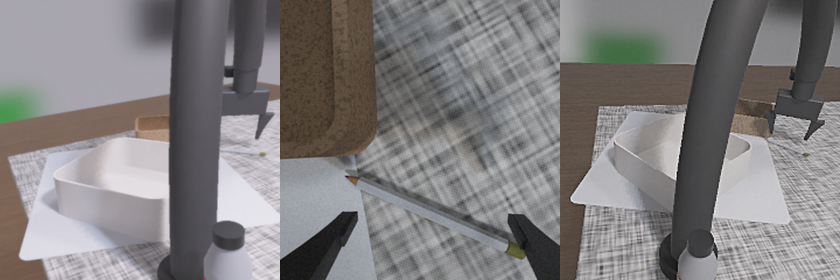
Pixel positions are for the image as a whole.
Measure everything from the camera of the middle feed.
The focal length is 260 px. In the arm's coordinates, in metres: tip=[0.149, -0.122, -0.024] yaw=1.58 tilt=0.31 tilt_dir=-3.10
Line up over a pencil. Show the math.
Pencil: pixel (437, 216)
Spot straight below the gripper: (433, 204)
Offset right in the picture ~ 0.003 m
Offset up in the picture ~ -0.006 m
Picture right, in the arm's axes = (cos(yaw), sin(yaw)) = (cos(1.58), sin(1.58)) = (-0.009, 1.000)
Picture up, in the arm's axes = (-sin(yaw), cos(yaw)) = (-1.000, -0.009)
Move = offset right * picture right + offset up * picture up = 0.003 * (-0.009, 1.000) + (-0.006) * (-1.000, -0.009) = (0.006, 0.003) m
New position = tip + move = (0.149, -0.122) + (0.006, 0.003) = (0.155, -0.119) m
Distance to move = sqrt(0.006**2 + 0.003**2) = 0.007 m
Lined up before the move (within 0.02 m)? 0.007 < 0.02, so yes
